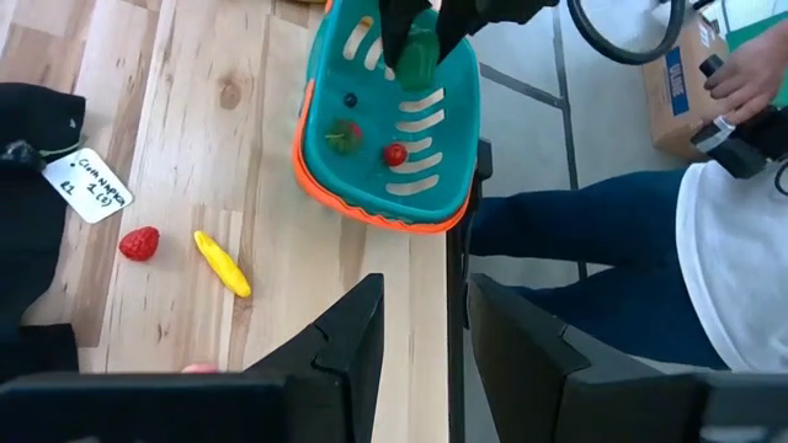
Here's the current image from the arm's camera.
Measured directly from the gripper's fingertips, is the red ball more than 20 inches away? Answer: no
Say right or left: which way should the white handwritten tag move to be centred horizontally in this photo? Answer: right
Answer farther or closer: relative to the camera, which way must the red ball move to reach the white handwritten tag? Answer: closer
